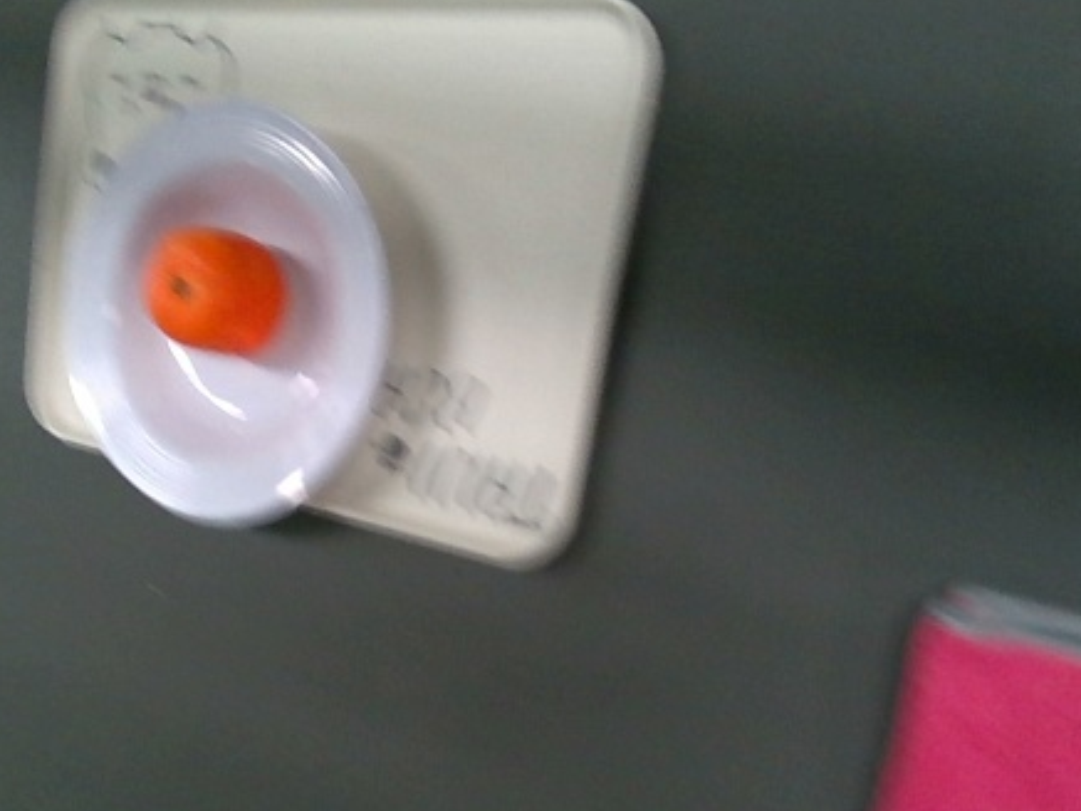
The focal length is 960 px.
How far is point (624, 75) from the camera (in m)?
0.435
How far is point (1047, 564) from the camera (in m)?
0.378
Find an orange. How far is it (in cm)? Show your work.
Pixel: (211, 283)
Edge pixels: (147, 280), (284, 299)
Apparent span = sqrt((284 - 147)^2 + (299 - 280)^2) = 138 px
Physical span ≈ 6.9 cm
Depth = focal length * physical span / apparent span = 960 * 6.9 / 138 = 48.0 cm
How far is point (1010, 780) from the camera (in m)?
0.378
